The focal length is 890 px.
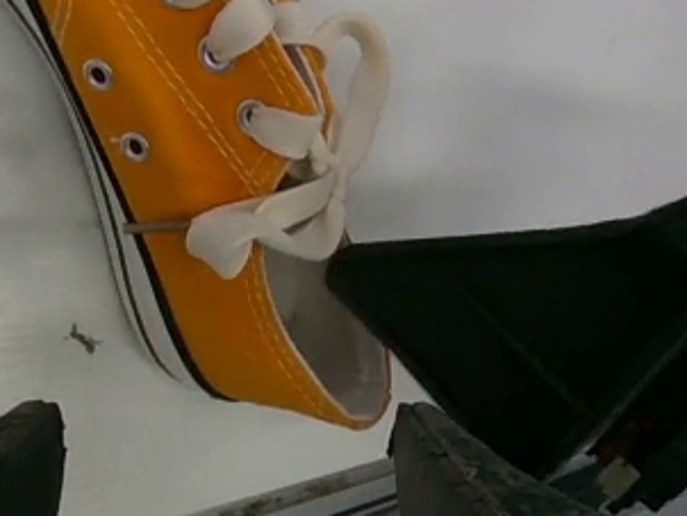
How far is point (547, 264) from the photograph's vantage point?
210 millimetres

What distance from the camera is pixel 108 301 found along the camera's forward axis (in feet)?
0.896

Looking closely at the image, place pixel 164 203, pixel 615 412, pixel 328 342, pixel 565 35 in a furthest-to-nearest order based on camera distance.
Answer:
pixel 565 35
pixel 328 342
pixel 164 203
pixel 615 412

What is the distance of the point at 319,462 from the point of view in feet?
1.188

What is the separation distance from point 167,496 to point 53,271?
96mm

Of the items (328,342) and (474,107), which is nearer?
(328,342)

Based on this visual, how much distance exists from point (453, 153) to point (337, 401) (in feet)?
0.544

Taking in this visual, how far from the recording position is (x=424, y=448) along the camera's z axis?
129mm

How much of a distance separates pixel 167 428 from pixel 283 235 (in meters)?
0.115

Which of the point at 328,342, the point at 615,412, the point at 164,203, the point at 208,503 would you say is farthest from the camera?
the point at 208,503

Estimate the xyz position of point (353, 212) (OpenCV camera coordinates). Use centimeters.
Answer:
(0.3, -1.7, 34.9)

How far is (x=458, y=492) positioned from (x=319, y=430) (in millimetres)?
256

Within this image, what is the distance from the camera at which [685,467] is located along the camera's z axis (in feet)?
0.656

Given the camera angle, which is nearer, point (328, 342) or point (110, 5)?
point (110, 5)

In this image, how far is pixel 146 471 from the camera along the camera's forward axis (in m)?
0.295

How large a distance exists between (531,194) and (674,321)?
0.255 meters

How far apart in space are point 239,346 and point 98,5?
0.096m

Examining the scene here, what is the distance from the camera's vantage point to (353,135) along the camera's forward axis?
0.821ft

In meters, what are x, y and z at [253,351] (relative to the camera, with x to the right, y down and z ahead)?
(-0.025, 0.026, 0.244)

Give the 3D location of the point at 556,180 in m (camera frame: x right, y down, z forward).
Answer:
(0.105, -0.038, 0.458)

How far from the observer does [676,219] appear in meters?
0.196

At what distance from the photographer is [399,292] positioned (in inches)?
8.93

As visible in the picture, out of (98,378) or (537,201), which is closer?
(98,378)
